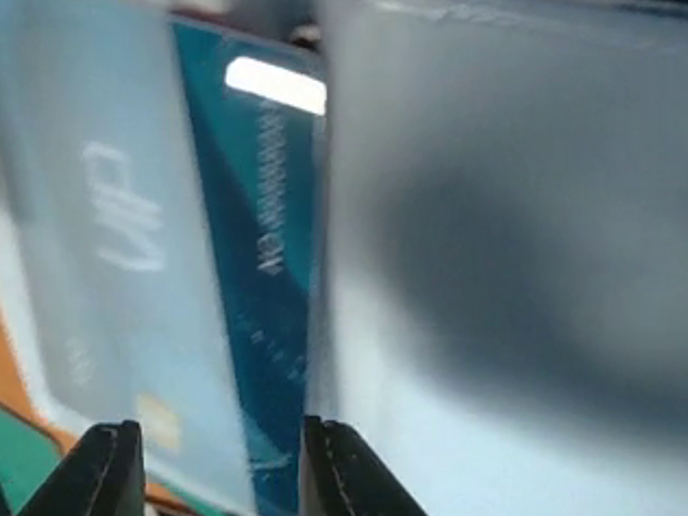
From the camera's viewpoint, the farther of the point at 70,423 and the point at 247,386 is the point at 70,423.
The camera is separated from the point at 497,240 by 8.6 centimetres.
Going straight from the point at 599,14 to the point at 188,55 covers 4.4 centimetres.
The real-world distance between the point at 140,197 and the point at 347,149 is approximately 3.5 centimetres.
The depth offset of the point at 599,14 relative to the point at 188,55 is -2.2 centimetres.
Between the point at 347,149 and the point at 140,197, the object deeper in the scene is the point at 140,197.
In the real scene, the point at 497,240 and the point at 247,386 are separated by 5.0 centimetres, point to point.
